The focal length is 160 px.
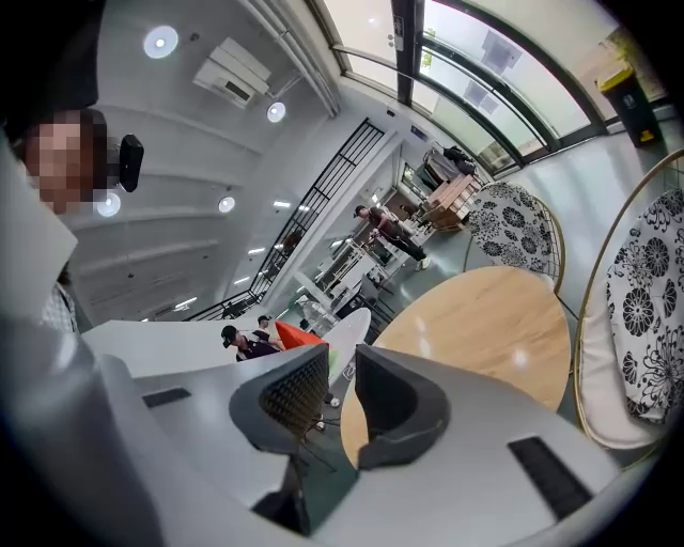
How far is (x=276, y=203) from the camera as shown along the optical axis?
4865mm

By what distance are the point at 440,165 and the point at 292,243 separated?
456.6 centimetres

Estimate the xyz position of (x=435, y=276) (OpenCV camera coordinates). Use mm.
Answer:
(1350, 140, 2150)

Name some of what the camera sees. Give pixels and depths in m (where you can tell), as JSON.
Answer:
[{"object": "plate", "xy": [352, 332]}, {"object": "watermelon", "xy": [296, 334], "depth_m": 0.156}]

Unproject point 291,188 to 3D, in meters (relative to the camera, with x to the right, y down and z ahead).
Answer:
(-1.580, -2.422, 4.617)

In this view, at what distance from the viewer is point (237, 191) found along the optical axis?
4137 millimetres

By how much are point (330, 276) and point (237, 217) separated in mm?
3625

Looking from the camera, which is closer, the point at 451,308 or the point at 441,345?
the point at 441,345

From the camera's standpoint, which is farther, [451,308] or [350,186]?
[350,186]

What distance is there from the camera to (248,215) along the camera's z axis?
472.6 centimetres

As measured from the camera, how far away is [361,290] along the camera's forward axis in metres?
2.033

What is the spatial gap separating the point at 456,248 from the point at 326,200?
3.582 meters

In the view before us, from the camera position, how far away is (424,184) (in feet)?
11.969

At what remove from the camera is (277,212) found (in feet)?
16.589

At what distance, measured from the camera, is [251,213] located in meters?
4.741

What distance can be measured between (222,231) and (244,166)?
2.189m

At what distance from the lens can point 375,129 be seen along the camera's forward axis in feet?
11.605

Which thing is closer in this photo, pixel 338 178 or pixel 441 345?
pixel 441 345
